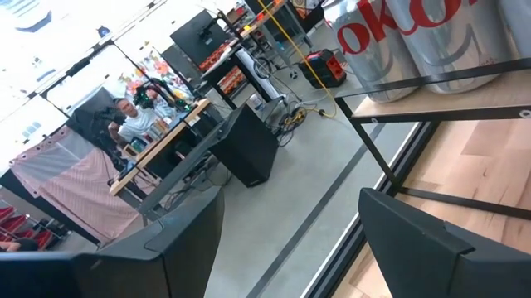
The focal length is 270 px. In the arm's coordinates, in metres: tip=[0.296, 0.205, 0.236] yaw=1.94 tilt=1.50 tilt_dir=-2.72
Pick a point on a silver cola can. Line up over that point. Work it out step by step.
Silver cola can: pixel (452, 29)
Where the gripper would land: below the picture
Offset right in the picture ≈ 0.140 m
Offset up in the picture ≈ 0.126 m
Picture right, in the arm's axes = (cos(yaw), sin(yaw)) = (cos(1.94), sin(1.94)) = (-0.361, 0.933)
Picture up, in the arm's axes = (-sin(yaw), cos(yaw)) = (-0.933, -0.361)
Move = offset right · picture right + offset up · picture up = 0.140 · (-0.361, 0.933) + 0.126 · (-0.933, -0.361) = (-0.168, 0.085) m
Goal = tip + move = (0.296, 0.205) + (-0.168, 0.085) = (0.128, 0.290) m
Distance to move = √((-0.168)² + 0.085²) = 0.188 m
Already lined up (within 0.02 m)? 0.188 ≥ 0.02, so no
